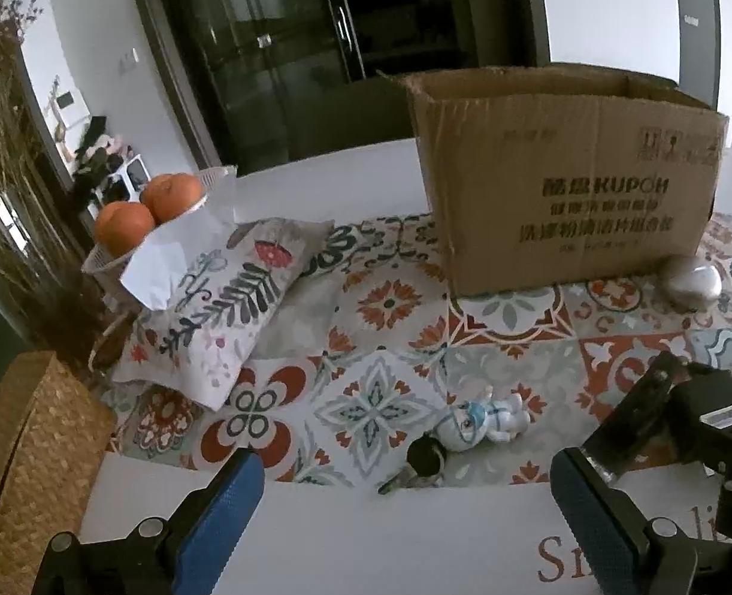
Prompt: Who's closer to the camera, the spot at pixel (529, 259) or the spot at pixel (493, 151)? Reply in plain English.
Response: The closer one is the spot at pixel (493, 151).

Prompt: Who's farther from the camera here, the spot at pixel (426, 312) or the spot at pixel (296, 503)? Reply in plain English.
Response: The spot at pixel (426, 312) is more distant.

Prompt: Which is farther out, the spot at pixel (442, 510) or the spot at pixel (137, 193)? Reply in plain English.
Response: The spot at pixel (137, 193).

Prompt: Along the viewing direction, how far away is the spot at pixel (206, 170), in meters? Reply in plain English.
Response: Maybe 0.552 m.

